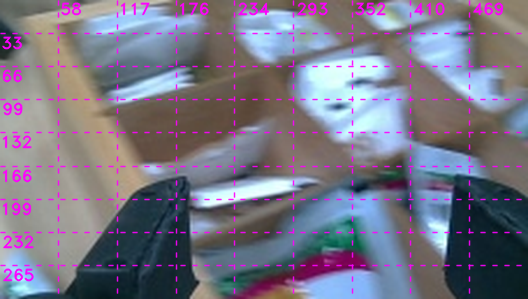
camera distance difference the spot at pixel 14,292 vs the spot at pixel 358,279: 2.9 cm.
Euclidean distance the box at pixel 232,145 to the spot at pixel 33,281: 9.6 cm.
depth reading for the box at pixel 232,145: 21.7 cm.
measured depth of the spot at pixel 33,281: 19.5 cm.
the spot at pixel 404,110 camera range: 24.4 cm.
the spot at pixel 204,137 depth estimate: 22.5 cm.
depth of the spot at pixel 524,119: 21.5 cm.
